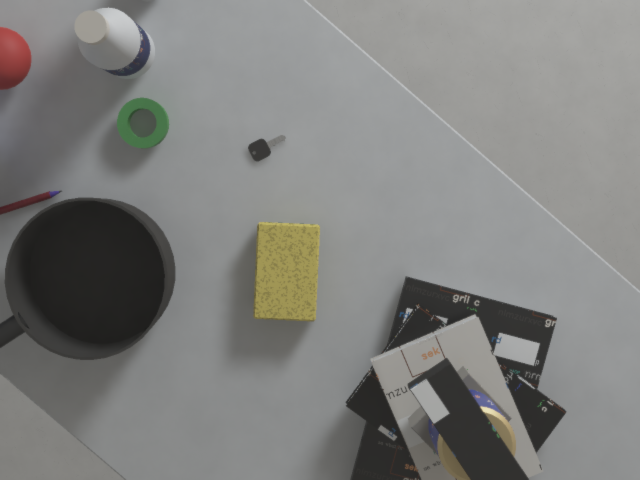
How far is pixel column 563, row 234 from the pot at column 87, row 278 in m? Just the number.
0.53
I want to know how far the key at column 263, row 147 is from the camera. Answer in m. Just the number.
1.42
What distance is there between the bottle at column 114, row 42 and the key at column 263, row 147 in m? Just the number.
0.24
